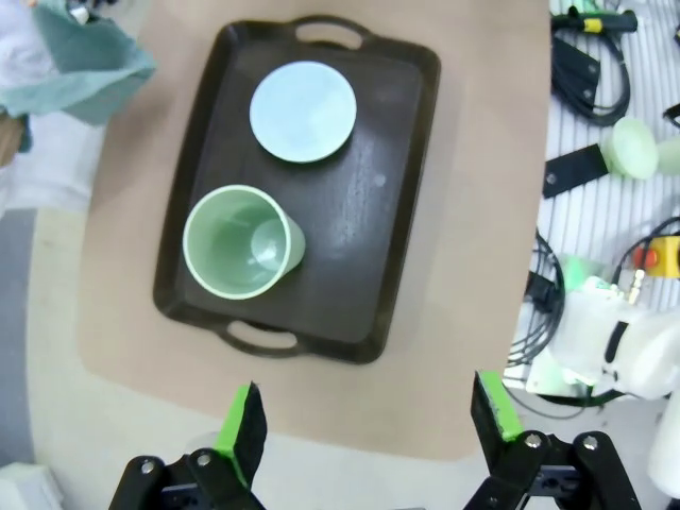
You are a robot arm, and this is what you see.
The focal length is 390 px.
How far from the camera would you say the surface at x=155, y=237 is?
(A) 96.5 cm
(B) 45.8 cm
B
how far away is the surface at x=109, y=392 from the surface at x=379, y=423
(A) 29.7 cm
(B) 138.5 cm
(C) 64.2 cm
B
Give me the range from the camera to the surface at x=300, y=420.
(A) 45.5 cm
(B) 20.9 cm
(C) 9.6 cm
A
